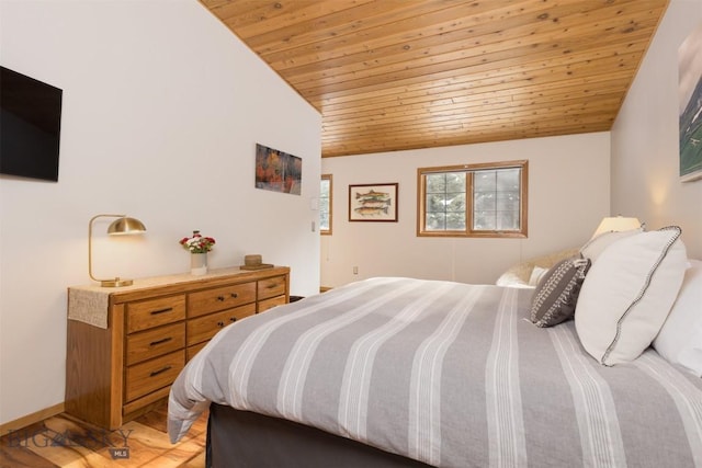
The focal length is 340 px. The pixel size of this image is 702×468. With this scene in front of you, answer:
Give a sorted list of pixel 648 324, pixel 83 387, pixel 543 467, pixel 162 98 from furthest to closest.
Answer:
pixel 162 98
pixel 83 387
pixel 648 324
pixel 543 467

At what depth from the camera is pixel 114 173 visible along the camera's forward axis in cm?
216

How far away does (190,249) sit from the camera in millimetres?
2520

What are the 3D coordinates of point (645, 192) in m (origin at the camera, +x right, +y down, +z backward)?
(2.26, -0.32, -2.57)

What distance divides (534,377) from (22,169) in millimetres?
2404

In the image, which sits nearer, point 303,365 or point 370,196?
point 303,365

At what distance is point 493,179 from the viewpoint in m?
4.68

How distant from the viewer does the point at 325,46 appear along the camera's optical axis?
294 centimetres

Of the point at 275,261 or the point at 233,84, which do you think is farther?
the point at 275,261

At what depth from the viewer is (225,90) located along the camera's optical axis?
2973mm

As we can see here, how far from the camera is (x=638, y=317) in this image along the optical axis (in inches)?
39.9

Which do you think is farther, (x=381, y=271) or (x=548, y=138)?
(x=381, y=271)

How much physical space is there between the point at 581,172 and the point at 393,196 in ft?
8.10

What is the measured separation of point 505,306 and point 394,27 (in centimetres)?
224

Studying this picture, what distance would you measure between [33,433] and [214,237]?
1.62 meters

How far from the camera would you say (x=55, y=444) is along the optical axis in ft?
5.42

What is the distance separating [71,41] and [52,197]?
3.00 ft

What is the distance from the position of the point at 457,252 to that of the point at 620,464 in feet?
13.6

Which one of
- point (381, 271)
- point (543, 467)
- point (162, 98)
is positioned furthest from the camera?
point (381, 271)

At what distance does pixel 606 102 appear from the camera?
3443 millimetres

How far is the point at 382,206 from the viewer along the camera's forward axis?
533cm

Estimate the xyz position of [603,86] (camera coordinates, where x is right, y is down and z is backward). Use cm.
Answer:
(237, -139, -315)

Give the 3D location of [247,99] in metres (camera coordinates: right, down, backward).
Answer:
(-0.99, -1.28, -3.19)
